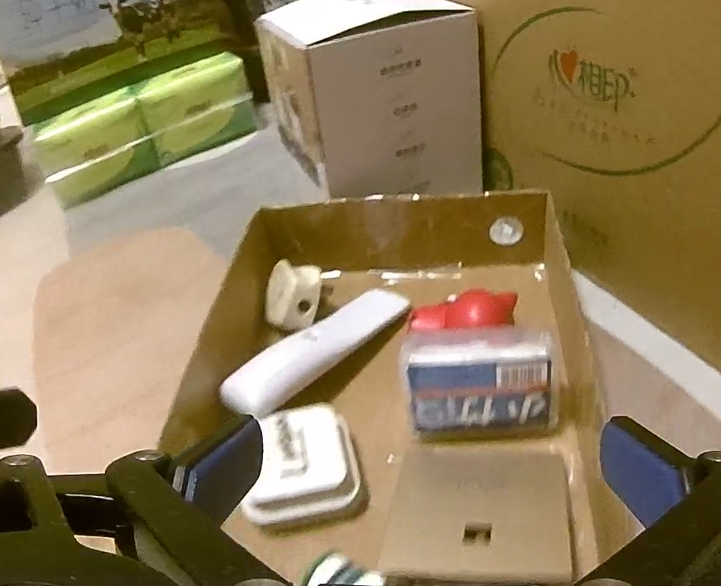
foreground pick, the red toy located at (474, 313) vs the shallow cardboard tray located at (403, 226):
the red toy
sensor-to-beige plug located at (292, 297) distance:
37.6 centimetres
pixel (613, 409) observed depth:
31.8 centimetres
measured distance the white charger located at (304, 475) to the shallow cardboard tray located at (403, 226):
19.9 centimetres
